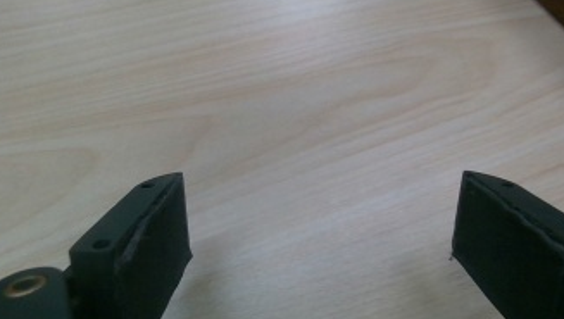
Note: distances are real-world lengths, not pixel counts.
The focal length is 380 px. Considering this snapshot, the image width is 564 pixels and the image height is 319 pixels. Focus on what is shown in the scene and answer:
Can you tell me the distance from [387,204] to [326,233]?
2.3cm

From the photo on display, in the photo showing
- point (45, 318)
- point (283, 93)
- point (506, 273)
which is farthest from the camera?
point (283, 93)

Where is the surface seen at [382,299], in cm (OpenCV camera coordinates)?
(3.0, 4.2, 11.0)

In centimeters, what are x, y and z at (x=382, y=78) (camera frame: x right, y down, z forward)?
(4.1, -3.3, 15.4)

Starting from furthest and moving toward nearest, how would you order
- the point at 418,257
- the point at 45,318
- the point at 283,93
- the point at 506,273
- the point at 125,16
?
the point at 125,16, the point at 283,93, the point at 418,257, the point at 506,273, the point at 45,318

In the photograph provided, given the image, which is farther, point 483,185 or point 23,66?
point 23,66

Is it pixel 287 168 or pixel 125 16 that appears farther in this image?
pixel 125 16

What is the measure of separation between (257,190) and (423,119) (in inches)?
2.73

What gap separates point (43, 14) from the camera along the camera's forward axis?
17.3cm

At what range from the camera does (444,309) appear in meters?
0.108

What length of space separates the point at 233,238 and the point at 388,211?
0.170 feet

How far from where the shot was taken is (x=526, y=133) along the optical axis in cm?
14.0

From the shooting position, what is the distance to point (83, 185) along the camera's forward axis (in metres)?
0.129

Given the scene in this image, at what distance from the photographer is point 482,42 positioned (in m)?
0.165

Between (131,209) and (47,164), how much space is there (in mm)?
77

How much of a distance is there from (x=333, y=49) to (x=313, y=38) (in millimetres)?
11

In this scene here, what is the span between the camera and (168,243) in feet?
0.271

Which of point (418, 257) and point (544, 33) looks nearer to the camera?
point (418, 257)

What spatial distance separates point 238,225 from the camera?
0.398 ft

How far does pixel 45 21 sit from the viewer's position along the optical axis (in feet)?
0.559

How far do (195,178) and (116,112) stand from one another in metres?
0.044

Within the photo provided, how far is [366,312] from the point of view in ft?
0.353

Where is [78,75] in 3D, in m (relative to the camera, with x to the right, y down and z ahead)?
(-0.083, -0.034, 0.154)
